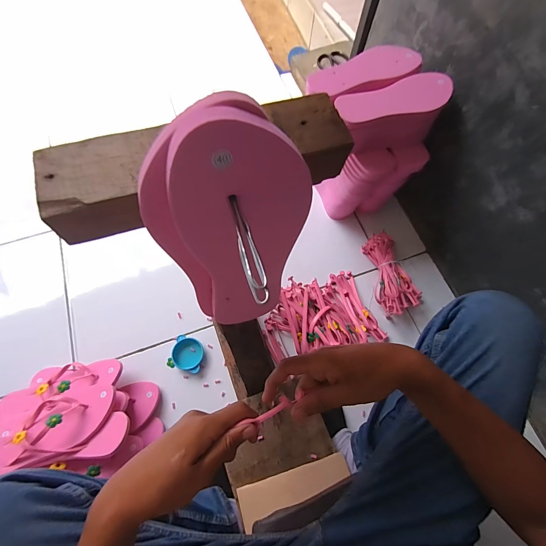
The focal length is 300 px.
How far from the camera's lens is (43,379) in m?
0.640

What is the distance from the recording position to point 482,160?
0.601 m

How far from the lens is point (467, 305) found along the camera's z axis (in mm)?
403

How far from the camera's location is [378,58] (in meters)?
0.615

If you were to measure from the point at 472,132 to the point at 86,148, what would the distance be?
27.11 inches

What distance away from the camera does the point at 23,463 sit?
1.607ft

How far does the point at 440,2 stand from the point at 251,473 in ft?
3.139

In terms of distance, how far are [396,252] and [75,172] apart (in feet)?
2.583

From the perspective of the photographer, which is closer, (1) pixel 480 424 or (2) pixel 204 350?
(1) pixel 480 424

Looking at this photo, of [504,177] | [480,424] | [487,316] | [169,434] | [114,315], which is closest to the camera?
[169,434]

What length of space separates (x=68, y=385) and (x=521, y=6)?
3.328ft

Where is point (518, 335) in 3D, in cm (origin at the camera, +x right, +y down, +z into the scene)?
(29.8, 7.6, 36.6)

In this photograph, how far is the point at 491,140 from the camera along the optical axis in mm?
578

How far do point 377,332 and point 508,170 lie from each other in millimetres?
411

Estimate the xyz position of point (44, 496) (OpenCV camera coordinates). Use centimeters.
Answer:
(-22.7, 22.2, 30.0)

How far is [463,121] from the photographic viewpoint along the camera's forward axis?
2.012ft

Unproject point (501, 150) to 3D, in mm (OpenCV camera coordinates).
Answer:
(429, -229, 565)

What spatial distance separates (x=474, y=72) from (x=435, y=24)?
5.62 inches

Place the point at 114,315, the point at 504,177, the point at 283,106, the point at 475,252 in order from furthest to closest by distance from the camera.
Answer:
1. the point at 114,315
2. the point at 475,252
3. the point at 504,177
4. the point at 283,106

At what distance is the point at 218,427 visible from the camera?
0.287 metres

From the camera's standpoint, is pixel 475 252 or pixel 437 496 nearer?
pixel 437 496

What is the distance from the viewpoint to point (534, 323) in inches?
14.57
